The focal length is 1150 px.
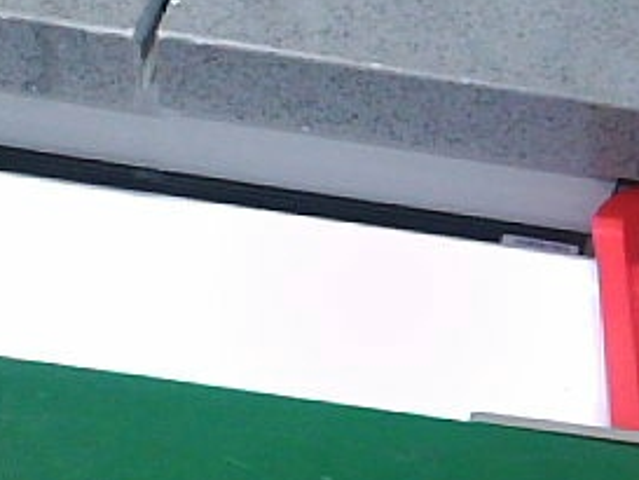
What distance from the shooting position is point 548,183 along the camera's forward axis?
545mm

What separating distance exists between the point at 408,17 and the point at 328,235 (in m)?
0.11

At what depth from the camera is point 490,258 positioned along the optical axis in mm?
556

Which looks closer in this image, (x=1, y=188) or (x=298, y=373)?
(x=298, y=373)

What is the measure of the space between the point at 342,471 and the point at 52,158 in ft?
0.91

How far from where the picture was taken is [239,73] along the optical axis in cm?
51.0

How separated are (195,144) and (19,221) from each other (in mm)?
90

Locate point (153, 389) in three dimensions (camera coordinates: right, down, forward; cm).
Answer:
(-5.6, 5.0, 38.6)

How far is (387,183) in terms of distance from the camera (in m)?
0.56

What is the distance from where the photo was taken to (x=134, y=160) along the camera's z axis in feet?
1.88

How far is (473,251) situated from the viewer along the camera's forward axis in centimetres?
56.0

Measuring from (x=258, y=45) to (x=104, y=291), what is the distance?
129mm

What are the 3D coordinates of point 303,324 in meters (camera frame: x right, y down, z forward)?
(-0.007, 0.038, 0.515)

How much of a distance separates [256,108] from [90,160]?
104 millimetres

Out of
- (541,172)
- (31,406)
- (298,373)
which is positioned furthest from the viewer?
(541,172)

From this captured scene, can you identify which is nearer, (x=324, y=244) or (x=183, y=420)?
(x=183, y=420)

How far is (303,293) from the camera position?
0.53 metres

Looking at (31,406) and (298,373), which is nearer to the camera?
(31,406)

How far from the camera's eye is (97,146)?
0.57m

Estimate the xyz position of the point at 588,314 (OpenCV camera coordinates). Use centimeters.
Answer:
(12.5, 3.5, 53.2)

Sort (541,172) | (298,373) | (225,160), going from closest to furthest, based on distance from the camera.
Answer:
1. (298,373)
2. (541,172)
3. (225,160)

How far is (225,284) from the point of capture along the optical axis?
0.53 metres

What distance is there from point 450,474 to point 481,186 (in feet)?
0.69
